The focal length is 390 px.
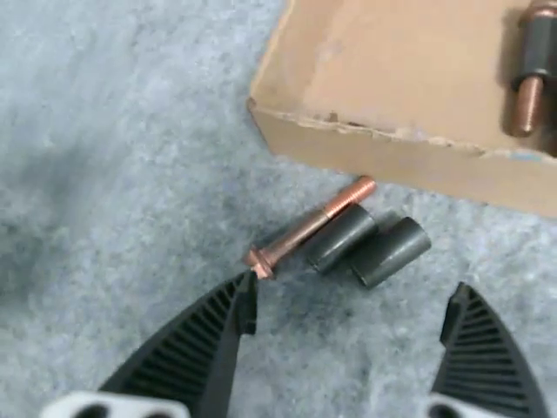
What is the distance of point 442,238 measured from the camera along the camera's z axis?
0.585ft

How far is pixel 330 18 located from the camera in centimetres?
23.5

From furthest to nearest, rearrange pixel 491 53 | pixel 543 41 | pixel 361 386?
pixel 491 53 → pixel 543 41 → pixel 361 386

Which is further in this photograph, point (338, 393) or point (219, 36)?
point (219, 36)

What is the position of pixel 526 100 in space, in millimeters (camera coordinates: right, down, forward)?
(109, -50, 182)

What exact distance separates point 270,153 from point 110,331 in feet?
0.404

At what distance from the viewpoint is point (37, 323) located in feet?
0.691

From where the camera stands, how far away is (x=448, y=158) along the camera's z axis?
152 millimetres

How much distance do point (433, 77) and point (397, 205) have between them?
77mm

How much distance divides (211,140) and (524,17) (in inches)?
6.90

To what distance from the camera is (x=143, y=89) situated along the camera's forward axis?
10.22 inches

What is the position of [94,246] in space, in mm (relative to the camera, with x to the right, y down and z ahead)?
(-109, 21, 221)

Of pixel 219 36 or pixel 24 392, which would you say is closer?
pixel 24 392

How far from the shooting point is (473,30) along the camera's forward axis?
0.216 m

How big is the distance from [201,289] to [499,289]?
0.135 metres

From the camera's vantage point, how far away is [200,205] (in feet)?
0.705

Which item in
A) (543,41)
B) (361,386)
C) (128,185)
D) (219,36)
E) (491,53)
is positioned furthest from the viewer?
(219,36)

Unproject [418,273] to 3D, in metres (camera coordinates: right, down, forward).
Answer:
(0.057, 0.029, 0.175)

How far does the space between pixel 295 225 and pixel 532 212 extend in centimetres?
10.6

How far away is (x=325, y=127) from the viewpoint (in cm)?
16.1

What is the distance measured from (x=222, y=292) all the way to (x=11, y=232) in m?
0.197

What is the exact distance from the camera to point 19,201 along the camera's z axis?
0.247 m

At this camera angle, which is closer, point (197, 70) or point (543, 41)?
point (543, 41)
